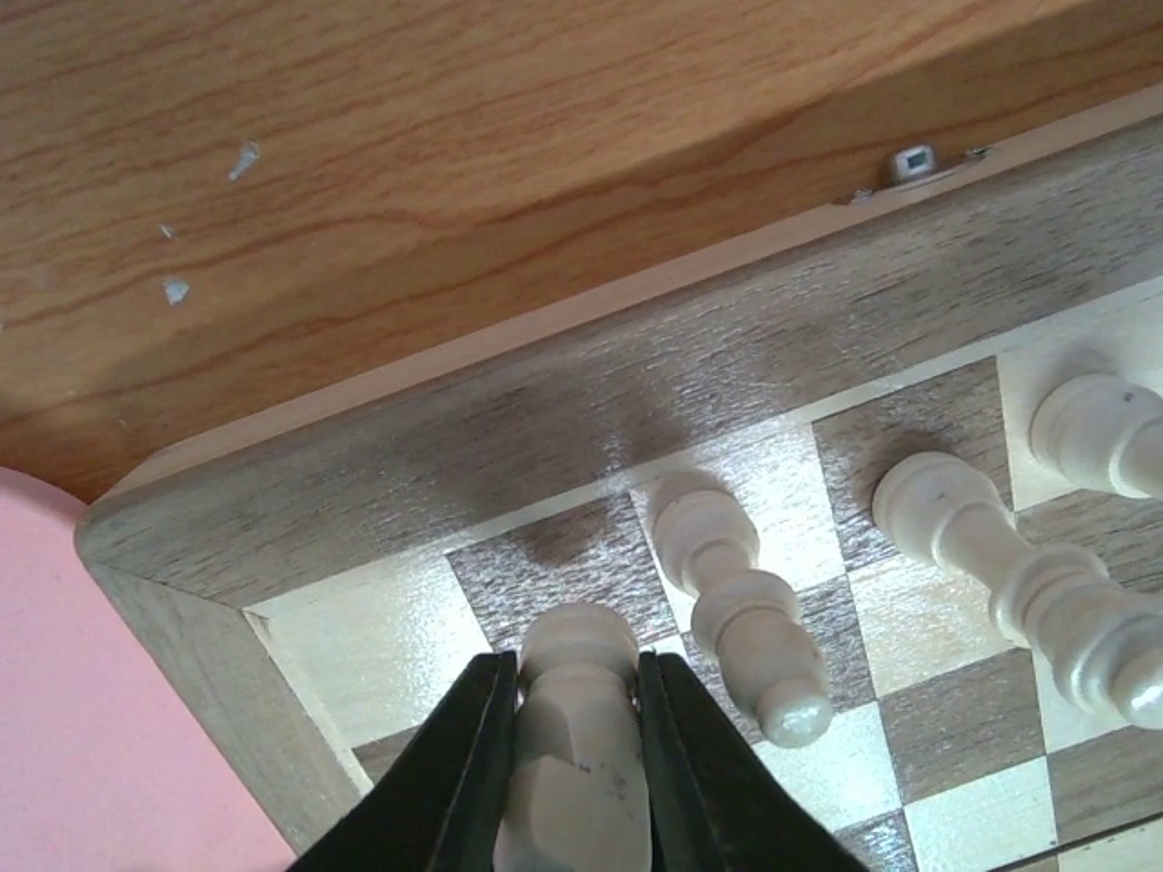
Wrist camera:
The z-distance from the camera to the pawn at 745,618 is 8.8 cm.
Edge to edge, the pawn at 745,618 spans 1.4 cm.
